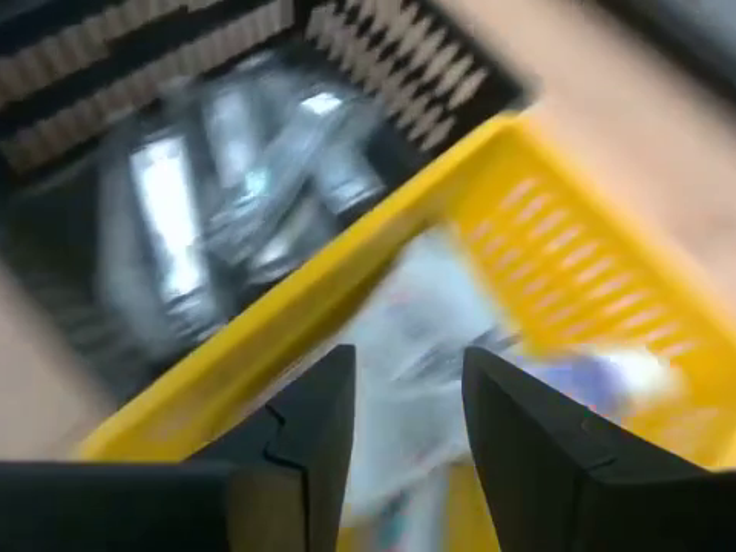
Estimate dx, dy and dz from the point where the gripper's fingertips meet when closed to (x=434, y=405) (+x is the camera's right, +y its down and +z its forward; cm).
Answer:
(0.8, 1.9, 3.8)

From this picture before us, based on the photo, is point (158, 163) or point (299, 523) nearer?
point (299, 523)

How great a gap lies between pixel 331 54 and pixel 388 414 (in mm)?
149

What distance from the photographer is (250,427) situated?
0.068 metres

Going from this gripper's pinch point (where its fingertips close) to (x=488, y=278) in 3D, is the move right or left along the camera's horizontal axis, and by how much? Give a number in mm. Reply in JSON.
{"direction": "right", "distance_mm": 33}

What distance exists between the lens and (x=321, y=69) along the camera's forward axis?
211mm

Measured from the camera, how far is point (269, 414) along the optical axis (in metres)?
0.072

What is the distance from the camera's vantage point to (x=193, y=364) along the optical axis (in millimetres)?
110

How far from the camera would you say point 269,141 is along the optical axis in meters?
0.189

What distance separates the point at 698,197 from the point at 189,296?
0.787 ft

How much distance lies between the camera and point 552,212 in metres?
0.160

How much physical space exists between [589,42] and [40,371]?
0.292 m

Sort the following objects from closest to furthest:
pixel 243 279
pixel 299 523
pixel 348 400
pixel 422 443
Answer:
pixel 299 523 < pixel 348 400 < pixel 422 443 < pixel 243 279

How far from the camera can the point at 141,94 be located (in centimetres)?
17.8

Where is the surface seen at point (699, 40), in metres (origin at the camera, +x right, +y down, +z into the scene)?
(0.172, -0.122, 0.257)

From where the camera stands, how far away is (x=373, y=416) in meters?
0.141

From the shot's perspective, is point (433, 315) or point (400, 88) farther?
point (400, 88)

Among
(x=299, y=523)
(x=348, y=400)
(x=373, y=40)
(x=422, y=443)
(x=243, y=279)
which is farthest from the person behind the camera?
(x=373, y=40)

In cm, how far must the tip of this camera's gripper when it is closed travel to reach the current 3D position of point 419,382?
4.1

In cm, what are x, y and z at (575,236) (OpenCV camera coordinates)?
(6.6, -1.2, 15.9)

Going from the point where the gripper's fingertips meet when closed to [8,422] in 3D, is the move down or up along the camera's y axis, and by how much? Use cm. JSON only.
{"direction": "down", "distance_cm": 2.4}

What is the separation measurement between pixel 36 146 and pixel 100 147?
22mm

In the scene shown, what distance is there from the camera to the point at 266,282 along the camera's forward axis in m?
0.173

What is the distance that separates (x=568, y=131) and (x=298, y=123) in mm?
132

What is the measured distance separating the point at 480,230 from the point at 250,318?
0.307ft

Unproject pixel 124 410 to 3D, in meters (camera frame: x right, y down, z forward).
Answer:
(-0.051, 0.028, 0.104)

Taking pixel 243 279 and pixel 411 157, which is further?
pixel 411 157
